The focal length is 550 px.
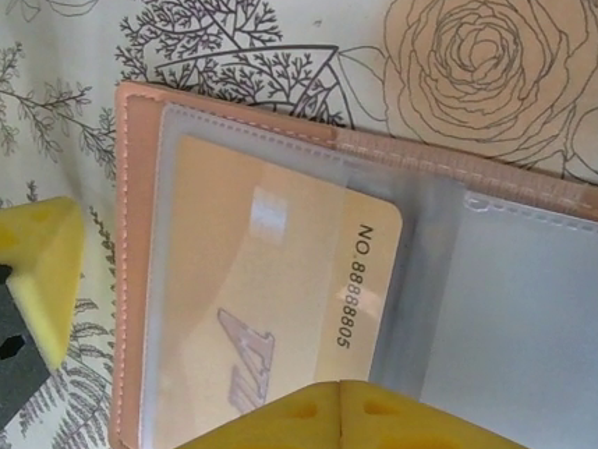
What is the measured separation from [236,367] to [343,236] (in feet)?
0.153

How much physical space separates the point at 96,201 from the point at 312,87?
0.076m

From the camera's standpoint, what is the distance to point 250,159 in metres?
0.119

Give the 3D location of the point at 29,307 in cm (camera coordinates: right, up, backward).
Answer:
(-5.8, -1.8, -12.2)

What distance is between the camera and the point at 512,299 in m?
0.093

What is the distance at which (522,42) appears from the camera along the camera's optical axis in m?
0.085

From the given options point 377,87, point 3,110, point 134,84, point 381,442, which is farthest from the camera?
point 3,110

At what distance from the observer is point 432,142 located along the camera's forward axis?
0.096 metres

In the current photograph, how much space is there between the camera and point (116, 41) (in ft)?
0.451

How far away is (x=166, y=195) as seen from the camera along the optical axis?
136 millimetres

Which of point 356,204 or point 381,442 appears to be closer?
point 381,442

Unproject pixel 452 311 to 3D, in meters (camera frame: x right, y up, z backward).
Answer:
(0.028, -0.016, -0.100)

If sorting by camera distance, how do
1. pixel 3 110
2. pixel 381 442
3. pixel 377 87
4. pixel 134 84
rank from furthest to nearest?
pixel 3 110 > pixel 134 84 > pixel 377 87 > pixel 381 442

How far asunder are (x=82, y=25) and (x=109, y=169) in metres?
0.038

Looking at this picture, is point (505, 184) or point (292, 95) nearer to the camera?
point (505, 184)

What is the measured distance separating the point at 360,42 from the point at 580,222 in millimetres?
50

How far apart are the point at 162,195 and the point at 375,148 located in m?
0.060

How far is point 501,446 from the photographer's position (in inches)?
2.67

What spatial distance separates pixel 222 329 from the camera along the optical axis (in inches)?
5.29

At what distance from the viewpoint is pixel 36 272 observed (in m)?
0.122

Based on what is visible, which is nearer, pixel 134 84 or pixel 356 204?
pixel 356 204

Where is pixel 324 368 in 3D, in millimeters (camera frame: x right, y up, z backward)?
(6, -31, -119)

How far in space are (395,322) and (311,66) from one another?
5.3cm
